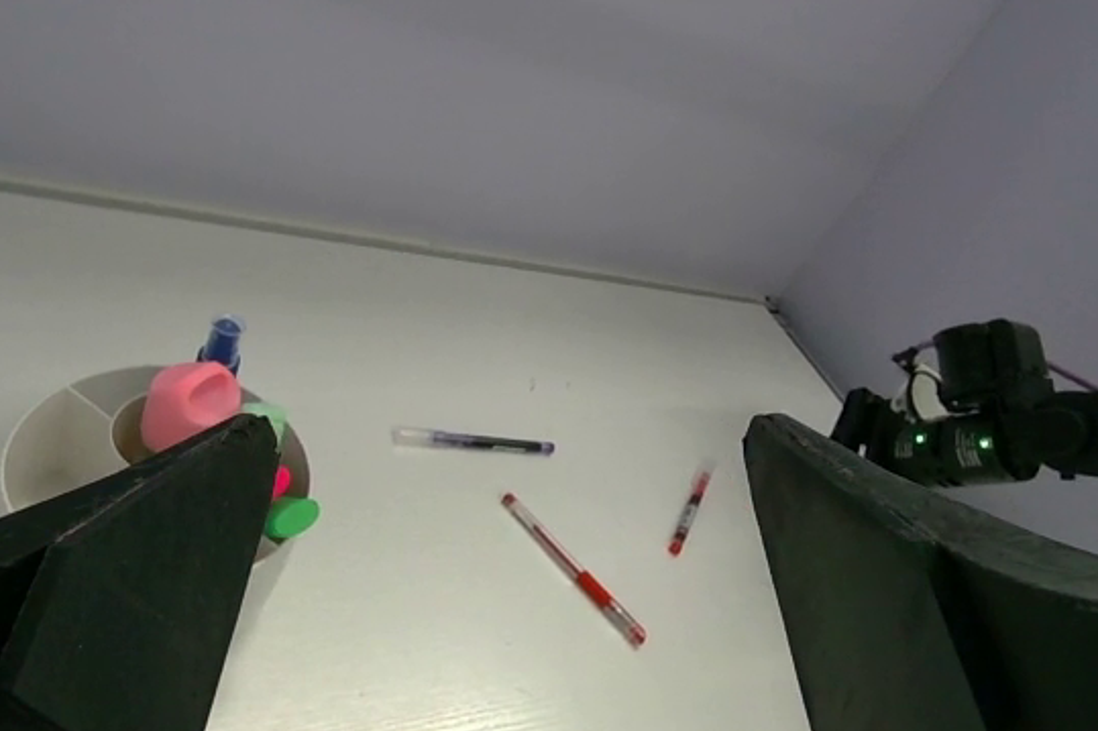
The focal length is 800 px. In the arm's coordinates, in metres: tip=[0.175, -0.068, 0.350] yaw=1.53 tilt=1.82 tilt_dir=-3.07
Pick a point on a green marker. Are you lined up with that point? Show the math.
Green marker: pixel (292, 514)
Spot straight below the gripper: below the image
Error right in the image ≈ -0.028 m
Error up in the image ≈ 0.158 m
Image right, in the arm's axes = (cos(yaw), sin(yaw)) = (cos(1.53), sin(1.53)) = (0.041, 0.999)
Image up, in the arm's axes = (-sin(yaw), cos(yaw)) = (-0.999, 0.041)
Move = error right × image right + error up × image up = -0.028 × (0.041, 0.999) + 0.158 × (-0.999, 0.041) = (-0.159, -0.021) m
Target = tip + move = (0.175, -0.068) + (-0.159, -0.021) = (0.016, -0.089) m
Distance to move = √((-0.159)² + (-0.021)²) = 0.160 m
Lined up (within 0.02 m)? 0.160 ≥ 0.02, so no
